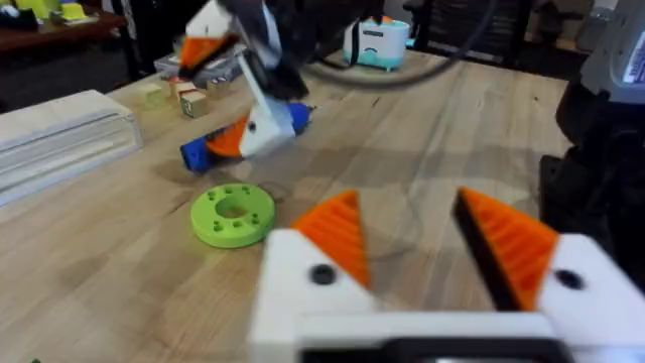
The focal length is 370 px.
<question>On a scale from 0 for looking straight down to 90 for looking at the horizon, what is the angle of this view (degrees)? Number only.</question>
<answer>53</answer>
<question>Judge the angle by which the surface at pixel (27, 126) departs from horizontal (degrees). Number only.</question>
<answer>1</answer>
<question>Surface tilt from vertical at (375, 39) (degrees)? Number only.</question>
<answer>3</answer>
